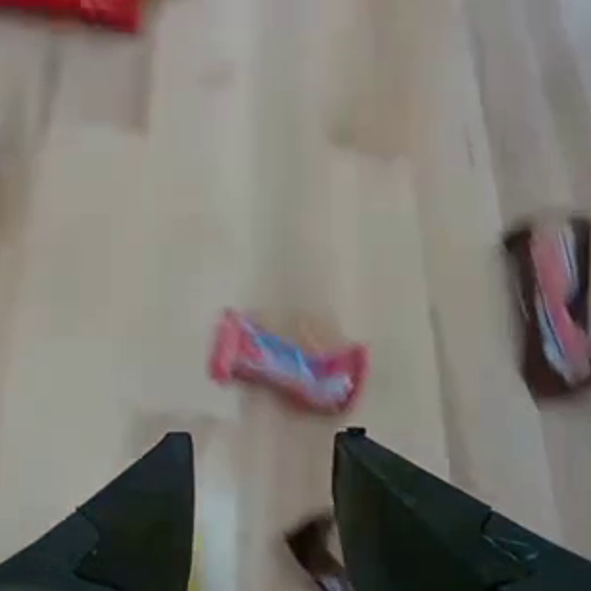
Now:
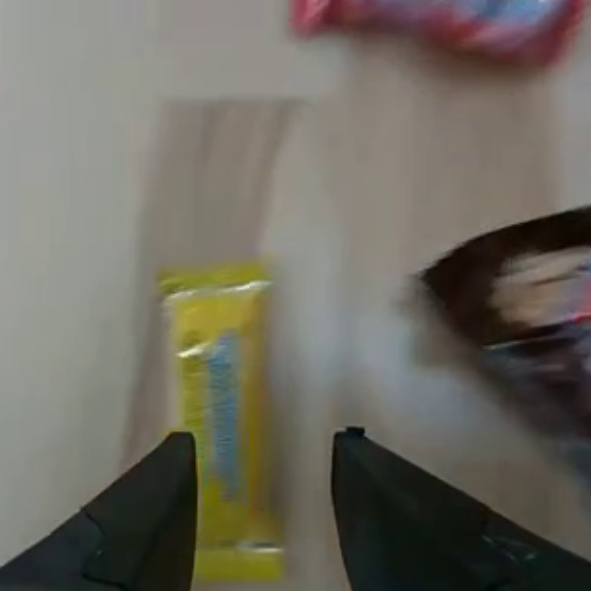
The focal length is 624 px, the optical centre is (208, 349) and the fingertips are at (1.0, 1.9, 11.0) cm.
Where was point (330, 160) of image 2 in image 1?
[233, 457]
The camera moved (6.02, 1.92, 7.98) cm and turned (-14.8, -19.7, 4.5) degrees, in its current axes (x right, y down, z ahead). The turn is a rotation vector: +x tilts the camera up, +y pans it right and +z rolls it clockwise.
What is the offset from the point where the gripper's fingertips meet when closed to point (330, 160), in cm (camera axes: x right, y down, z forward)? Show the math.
Match in image 1: (233, 457)
Lens distortion: small
Without the rotation = (233, 457) rotated by (14.8, 19.7, -4.5) degrees = (462, 284)
Disparity in x = 462 − 330 = 132 px
Pixels from centre = 462 − 208 = 254 px
Depth = (focal length × move right − pixels from centre × move ahead) / disparity = (624 × 6.02 − 254 × 7.98) / 132 = (3756.48 − 2026.92) / 132 = 1729.56 / 132 = 13.1 cm
Right of the camera = (x − centre x) × depth / focal length = (330 − 208) × 13.1 / 624 = 2.6 cm
Down from the camera = (y − centre y) × depth / focal length = (160 − 349) × 13.1 / 624 = -4.0 cm
From the fingertips = (right, down, depth) − fingertips = (2.6, -4.0, 13.1) − (1.0, 1.9, 11.0) = (1.6, -5.9, 2.1) cm
Between the fingers? no
